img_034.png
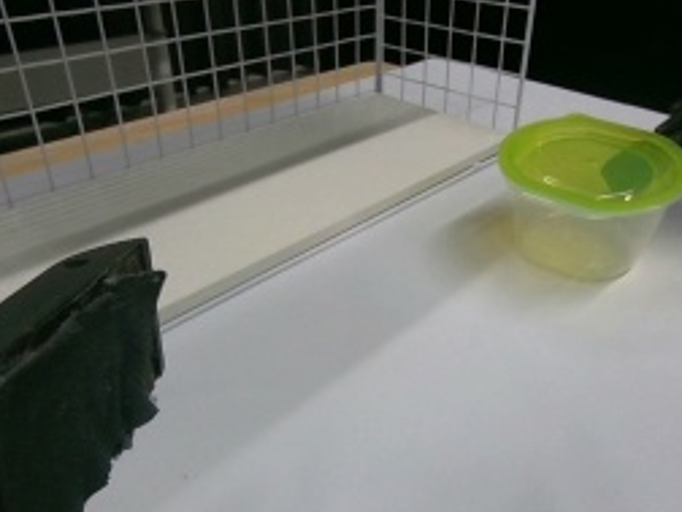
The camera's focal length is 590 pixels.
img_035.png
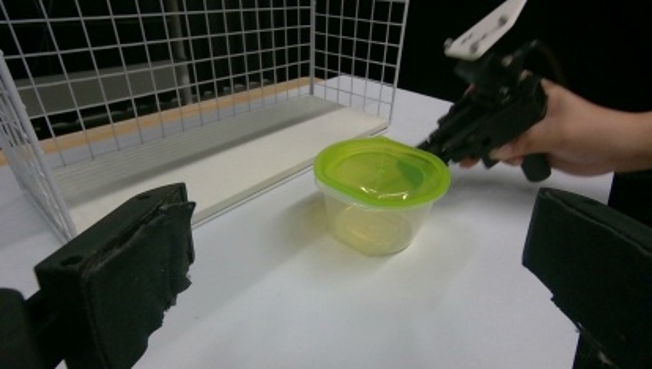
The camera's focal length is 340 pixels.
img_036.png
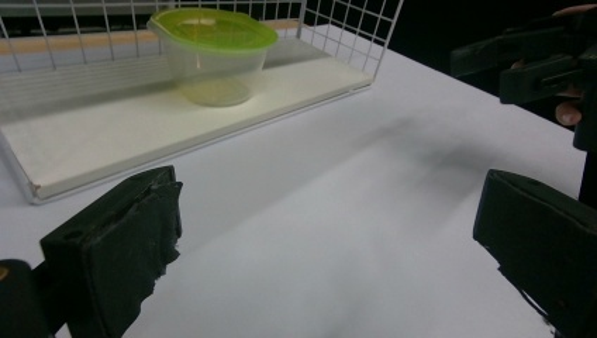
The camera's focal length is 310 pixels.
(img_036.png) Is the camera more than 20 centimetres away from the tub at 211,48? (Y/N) Y
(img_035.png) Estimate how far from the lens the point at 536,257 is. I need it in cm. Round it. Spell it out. nine centimetres
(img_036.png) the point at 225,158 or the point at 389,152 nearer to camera the point at 225,158
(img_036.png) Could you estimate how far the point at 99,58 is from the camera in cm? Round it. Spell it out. thirty-one centimetres
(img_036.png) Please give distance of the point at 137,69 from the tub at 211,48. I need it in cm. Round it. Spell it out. twelve centimetres
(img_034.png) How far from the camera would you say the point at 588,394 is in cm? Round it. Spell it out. twenty-six centimetres
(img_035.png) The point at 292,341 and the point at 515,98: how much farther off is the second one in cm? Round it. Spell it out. eight centimetres
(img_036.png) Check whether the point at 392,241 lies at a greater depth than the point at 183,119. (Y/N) N
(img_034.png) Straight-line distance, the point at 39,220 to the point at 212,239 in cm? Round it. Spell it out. eleven centimetres
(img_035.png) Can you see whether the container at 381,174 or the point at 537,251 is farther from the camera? the container at 381,174
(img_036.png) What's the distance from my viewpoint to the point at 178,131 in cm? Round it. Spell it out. twenty-five centimetres
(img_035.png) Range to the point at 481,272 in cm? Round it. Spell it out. twenty-six centimetres
